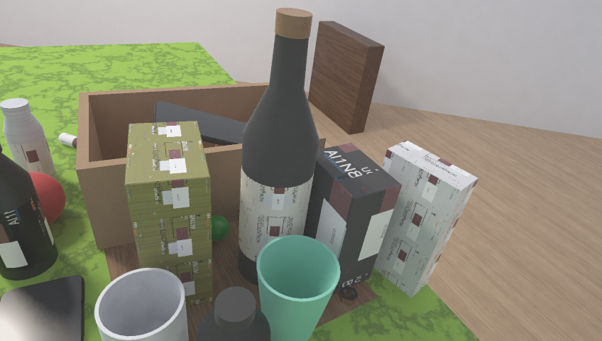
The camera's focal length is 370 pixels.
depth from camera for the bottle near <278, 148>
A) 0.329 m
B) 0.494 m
A) 0.329 m
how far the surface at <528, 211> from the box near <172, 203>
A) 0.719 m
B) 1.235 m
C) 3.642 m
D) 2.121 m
D) 2.121 m
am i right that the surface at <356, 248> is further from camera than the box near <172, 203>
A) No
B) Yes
B) Yes
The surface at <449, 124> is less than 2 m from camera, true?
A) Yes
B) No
B) No
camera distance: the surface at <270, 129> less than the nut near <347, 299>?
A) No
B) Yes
B) Yes
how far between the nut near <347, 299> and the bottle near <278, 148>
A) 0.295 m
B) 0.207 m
B) 0.207 m
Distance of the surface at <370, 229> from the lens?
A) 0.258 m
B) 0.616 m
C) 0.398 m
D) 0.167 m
C) 0.398 m
